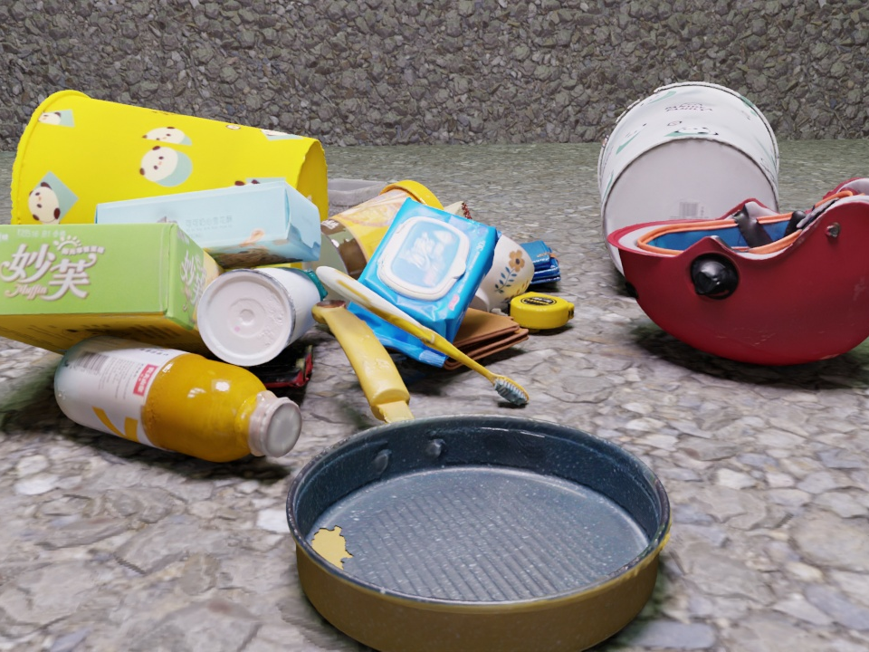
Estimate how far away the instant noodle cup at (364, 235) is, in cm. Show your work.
Opposite edges: (310, 268), (417, 182)
Actual size across the view ~ 13.2 cm
Size in pixels = sqrt((417 - 310)**2 + (268 - 182)**2) = 137 px
Focal length ~ 830 px
Distance from the camera = focal length * actual size / size in pixels = 830 * 13.2 / 137 = 80.0 cm
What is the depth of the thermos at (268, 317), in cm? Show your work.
Opposite edges: (198, 300), (321, 300)
Actual size across the view ~ 10.0 cm
Size in pixels = 321 - 198 = 123 px
Distance from the camera = focal length * actual size / size in pixels = 830 * 10.0 / 123 = 67.5 cm
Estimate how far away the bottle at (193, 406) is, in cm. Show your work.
Opposite edges: (56, 372), (301, 431)
Actual size across the view ~ 17.1 cm
Size in pixels = sqrt((301 - 56)**2 + (431 - 372)**2) = 252 px
Distance from the camera = focal length * actual size / size in pixels = 830 * 17.1 / 252 = 56.3 cm
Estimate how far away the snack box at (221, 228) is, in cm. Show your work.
Opposite edges: (96, 223), (311, 201)
Actual size across the view ~ 18.2 cm
Size in pixels = sqrt((311 - 96)**2 + (223 - 201)**2) = 216 px
Distance from the camera = focal length * actual size / size in pixels = 830 * 18.2 / 216 = 69.9 cm
